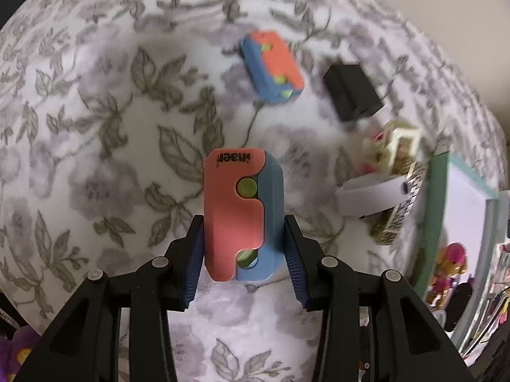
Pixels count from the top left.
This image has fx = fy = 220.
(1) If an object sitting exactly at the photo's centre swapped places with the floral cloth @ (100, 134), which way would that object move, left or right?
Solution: left
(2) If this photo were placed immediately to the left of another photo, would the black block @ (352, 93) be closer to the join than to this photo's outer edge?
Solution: yes
